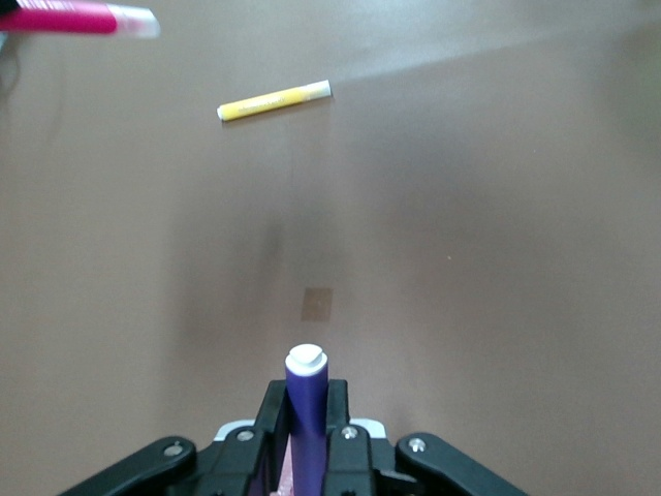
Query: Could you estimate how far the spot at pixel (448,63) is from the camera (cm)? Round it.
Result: 47 cm
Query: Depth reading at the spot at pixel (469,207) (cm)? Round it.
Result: 36 cm
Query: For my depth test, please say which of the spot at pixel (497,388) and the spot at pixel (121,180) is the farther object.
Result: The spot at pixel (121,180)
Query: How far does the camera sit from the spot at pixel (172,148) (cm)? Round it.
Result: 47 cm
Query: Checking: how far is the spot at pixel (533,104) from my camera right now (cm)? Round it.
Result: 41 cm
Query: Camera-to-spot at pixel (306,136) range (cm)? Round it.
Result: 44 cm
